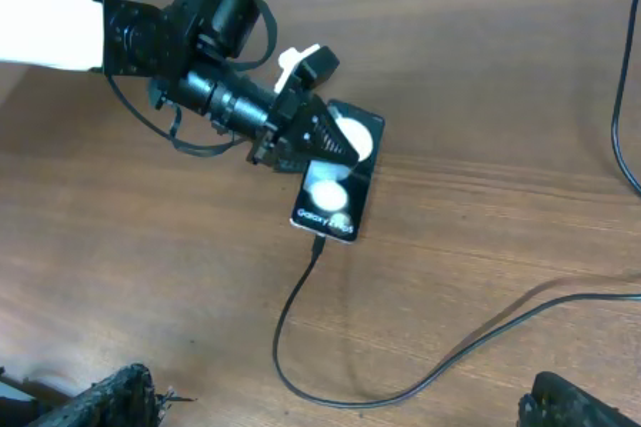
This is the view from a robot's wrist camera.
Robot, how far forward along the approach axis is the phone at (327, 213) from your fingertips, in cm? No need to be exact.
I'd say 38 centimetres.
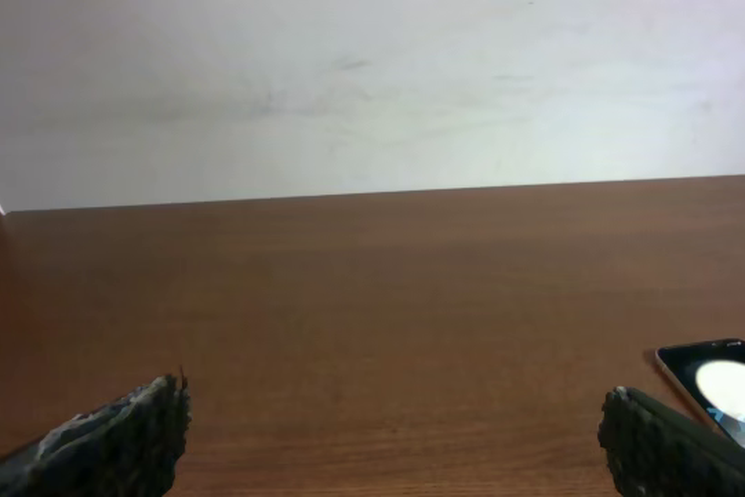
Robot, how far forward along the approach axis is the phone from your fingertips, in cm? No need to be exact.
I'd say 15 centimetres.
